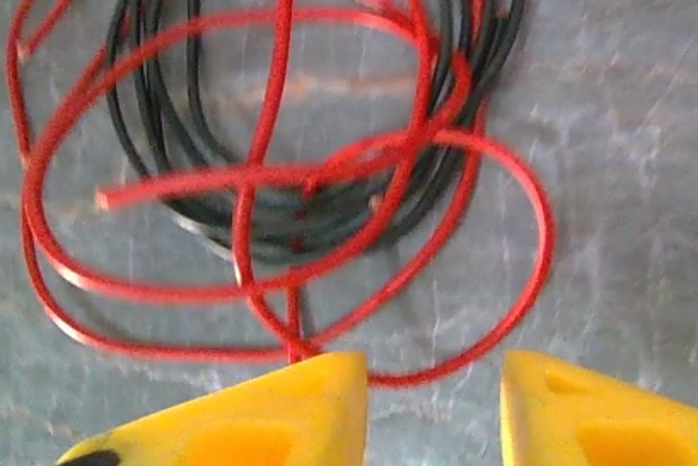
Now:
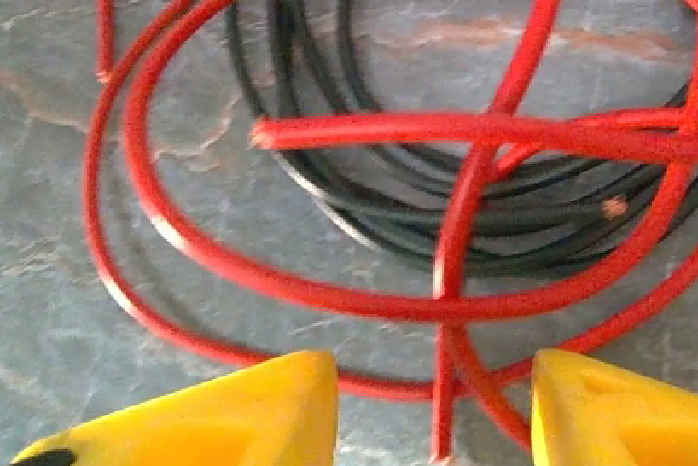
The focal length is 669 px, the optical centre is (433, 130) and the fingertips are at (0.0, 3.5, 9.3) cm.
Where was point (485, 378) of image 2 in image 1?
[302, 337]
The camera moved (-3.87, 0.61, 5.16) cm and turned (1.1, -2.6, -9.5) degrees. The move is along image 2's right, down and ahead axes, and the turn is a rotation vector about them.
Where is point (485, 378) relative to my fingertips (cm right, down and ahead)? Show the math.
In image 1: (302, 337)
Lens distortion: small
Corrected for the turn = (302, 337) rotated by (-1.1, 2.6, 9.5) degrees = (299, 327)
Shift in x = 299 - 485 = -186 px
Pixels from centre = 299 - 433 = -134 px
Depth = (focal length * move right - pixels from centre * move ahead) / shift = (669 * (-3.87) - (-134) * 5.16) / (-186) = (-2589.03 - (-691.44)) / (-186) = -1897.59 / (-186) = 10.2 cm
Right of the camera = (x - centre x) * depth / focal length = (485 - 433) * 10.2 / 669 = 0.8 cm
Down from the camera = (y - centre y) * depth / focal length = (378 - 130) * 10.2 / 669 = 3.8 cm
Offset = (right, down, depth) - fingertips = (0.8, 3.8, 10.2) - (0.0, 3.5, 9.3) = (0.8, 0.3, 0.9) cm
Is that point where the fingertips would close? maybe
